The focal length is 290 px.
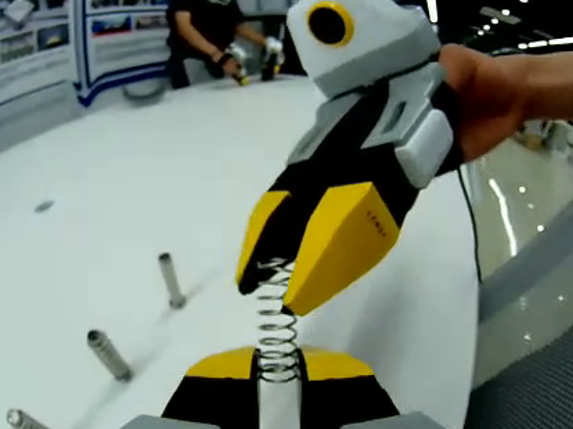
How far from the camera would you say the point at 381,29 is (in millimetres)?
119

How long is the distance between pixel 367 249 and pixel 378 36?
105mm

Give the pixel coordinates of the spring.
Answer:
[276,320]

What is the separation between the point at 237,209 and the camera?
1.254 ft

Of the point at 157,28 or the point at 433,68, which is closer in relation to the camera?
the point at 433,68

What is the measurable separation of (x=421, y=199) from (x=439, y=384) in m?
0.307

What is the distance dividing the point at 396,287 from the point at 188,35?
1.341 meters

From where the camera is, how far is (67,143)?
61.4cm

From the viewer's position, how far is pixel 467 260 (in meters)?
0.312

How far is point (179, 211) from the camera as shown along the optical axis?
372mm

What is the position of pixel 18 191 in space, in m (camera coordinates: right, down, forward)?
(-0.521, -0.043, 0.394)

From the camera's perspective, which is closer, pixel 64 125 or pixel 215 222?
pixel 215 222

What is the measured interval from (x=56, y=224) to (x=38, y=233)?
3.2cm

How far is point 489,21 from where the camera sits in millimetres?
3932

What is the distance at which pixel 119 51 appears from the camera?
1790 millimetres

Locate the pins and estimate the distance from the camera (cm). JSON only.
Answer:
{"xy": [110, 353], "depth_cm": 15.8}

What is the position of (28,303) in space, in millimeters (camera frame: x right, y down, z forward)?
(-271, 97, 210)

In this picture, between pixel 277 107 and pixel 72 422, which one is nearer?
pixel 72 422

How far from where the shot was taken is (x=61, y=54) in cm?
136.3
